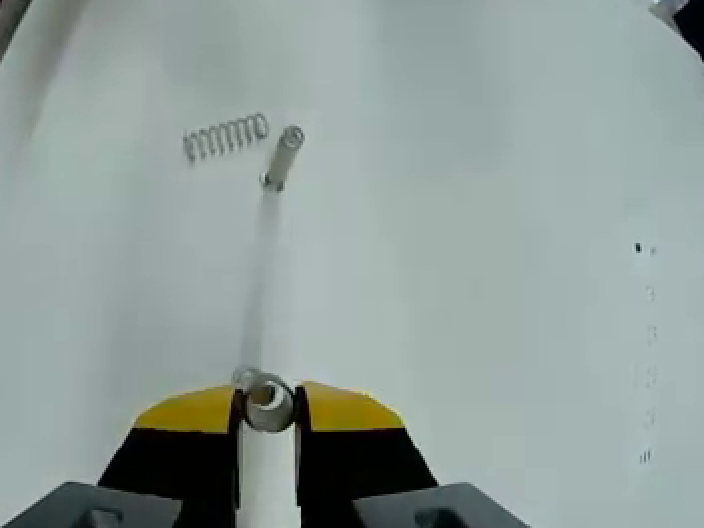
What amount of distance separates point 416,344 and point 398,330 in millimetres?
15

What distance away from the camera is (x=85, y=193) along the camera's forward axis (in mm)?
208

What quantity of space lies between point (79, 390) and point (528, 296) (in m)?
0.299

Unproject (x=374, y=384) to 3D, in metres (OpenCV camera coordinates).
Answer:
(0.015, 0.071, 0.246)

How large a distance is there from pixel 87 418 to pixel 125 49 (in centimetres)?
24.0

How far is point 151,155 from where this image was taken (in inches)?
8.90

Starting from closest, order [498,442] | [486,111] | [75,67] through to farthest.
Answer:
[75,67] → [498,442] → [486,111]

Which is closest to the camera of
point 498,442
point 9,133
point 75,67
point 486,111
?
point 9,133

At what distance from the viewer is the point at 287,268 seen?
0.242 m

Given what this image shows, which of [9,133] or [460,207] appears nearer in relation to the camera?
[9,133]

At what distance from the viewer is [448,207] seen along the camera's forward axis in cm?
28.9

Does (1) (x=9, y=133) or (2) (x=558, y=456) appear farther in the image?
(2) (x=558, y=456)

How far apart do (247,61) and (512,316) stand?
0.845ft

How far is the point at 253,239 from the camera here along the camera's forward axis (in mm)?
238

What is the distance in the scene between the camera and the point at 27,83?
203 mm

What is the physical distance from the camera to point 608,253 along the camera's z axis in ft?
1.137

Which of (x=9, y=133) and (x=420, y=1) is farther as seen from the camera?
(x=420, y=1)

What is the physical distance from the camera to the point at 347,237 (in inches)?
10.20

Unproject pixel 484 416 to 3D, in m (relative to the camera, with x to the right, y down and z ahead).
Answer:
(0.093, 0.104, 0.269)

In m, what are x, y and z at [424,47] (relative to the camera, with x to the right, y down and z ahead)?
(0.068, -0.175, 0.319)

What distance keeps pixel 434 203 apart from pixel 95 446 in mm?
257

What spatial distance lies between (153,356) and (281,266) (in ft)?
0.290

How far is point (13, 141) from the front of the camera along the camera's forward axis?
0.638 feet
